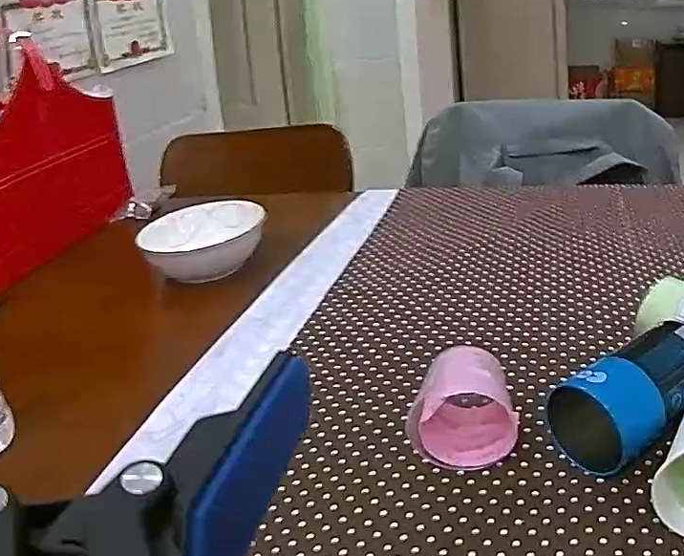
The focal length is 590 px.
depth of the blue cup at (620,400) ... 31.2cm
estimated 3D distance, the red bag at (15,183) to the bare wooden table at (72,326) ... 29.2cm
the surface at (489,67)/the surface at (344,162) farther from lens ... the surface at (489,67)
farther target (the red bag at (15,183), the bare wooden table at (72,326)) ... the red bag
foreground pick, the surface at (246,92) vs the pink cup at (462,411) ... the pink cup at (462,411)
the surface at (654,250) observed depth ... 59.8cm
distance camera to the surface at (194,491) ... 8.6cm
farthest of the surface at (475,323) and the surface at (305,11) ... the surface at (305,11)
